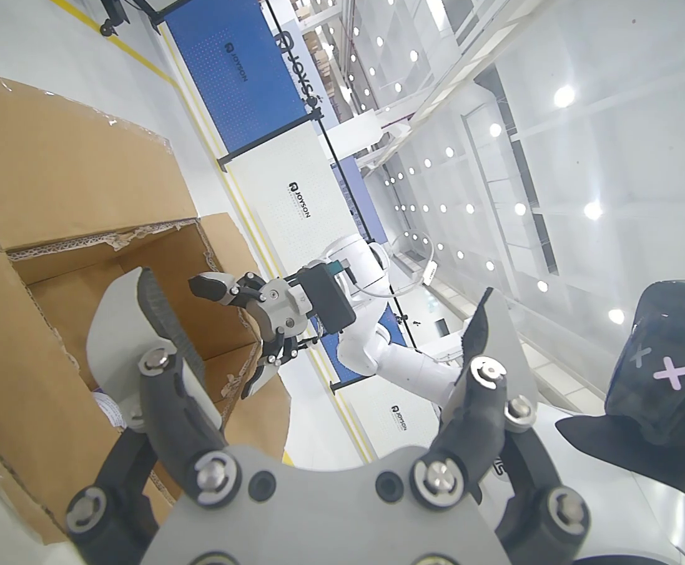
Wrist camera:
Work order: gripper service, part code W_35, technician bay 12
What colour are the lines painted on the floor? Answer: Yellow
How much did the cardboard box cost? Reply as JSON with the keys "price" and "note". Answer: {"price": null, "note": "The photo can't show what the box cost."}
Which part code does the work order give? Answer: W_35
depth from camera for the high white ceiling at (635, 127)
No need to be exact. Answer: ~3.4 m
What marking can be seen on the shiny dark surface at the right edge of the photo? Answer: It has plus- or cross-shaped marks on it, one of them pale pink.
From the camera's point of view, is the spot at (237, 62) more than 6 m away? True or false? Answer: false
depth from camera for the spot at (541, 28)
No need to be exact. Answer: ~3.8 m
